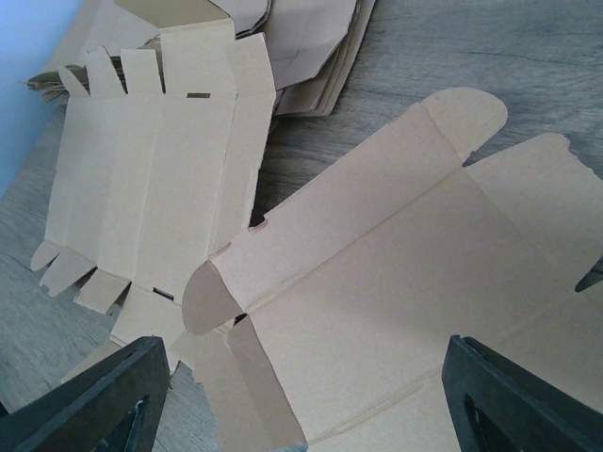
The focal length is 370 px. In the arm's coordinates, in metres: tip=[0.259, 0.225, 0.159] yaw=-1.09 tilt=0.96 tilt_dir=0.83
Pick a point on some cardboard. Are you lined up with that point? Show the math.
Cardboard: pixel (407, 249)
Going straight down, the gripper lands at: (415, 382)
Error right in the picture ~ 0.005 m (measured parallel to the ground, though from here the point appears left of the landing spot)
Error up in the picture ~ 0.082 m
Picture right, in the arm's axes = (cos(yaw), sin(yaw)) = (cos(-1.09), sin(-1.09)) = (0.462, -0.887)
Picture up, in the arm's axes = (-sin(yaw), cos(yaw)) = (0.887, 0.462)
Move = error right * picture right + error up * picture up = 0.005 * (0.462, -0.887) + 0.082 * (0.887, 0.462) = (0.075, 0.033) m
Goal = tip + move = (0.259, 0.225) + (0.075, 0.033) = (0.334, 0.258) m
Length of the move = sqrt(0.075**2 + 0.033**2) = 0.082 m
Lined up (within 0.02 m)? 0.082 >= 0.02, so no
